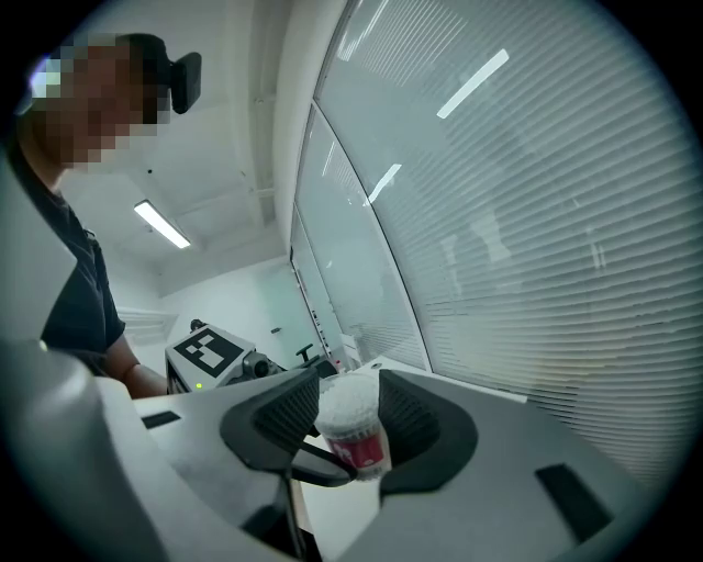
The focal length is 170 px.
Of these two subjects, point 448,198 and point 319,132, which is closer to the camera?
point 448,198

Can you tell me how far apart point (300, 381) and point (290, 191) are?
193.6 cm

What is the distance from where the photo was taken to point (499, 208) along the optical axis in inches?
10.77

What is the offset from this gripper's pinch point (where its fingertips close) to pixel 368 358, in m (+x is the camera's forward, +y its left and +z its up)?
(1.061, -0.125, -0.515)

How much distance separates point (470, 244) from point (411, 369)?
59.1 cm

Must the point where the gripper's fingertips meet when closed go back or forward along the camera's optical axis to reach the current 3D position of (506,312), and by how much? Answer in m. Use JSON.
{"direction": "forward", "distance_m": 0.211}

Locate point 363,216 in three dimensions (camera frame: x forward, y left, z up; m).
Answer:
(0.717, -0.047, 0.292)

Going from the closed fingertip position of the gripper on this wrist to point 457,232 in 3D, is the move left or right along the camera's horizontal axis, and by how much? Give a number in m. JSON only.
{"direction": "right", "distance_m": 0.281}

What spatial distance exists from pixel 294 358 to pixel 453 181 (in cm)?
343.6

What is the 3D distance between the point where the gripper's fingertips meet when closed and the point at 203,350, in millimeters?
139

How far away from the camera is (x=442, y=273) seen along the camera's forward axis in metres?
0.468

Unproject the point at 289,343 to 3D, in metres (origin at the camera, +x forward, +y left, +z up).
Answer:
(3.001, 1.220, -1.183)

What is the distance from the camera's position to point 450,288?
45.4cm

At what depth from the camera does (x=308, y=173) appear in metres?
1.126

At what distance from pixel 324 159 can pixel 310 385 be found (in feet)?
3.588

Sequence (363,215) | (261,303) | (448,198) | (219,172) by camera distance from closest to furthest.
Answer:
(448,198), (363,215), (219,172), (261,303)

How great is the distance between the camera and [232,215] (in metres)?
2.617

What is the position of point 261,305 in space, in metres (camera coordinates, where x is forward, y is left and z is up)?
(2.971, 1.750, -0.461)

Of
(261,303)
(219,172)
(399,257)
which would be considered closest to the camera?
(399,257)

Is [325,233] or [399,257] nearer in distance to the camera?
[399,257]

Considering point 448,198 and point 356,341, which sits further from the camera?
point 356,341

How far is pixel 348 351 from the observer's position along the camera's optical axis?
141.3 cm

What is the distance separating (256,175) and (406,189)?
271.4 centimetres

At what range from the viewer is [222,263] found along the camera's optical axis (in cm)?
285.0

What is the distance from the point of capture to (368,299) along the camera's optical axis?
909mm

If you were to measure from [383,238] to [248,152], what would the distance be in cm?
231.8

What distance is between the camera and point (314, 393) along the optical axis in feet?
0.319
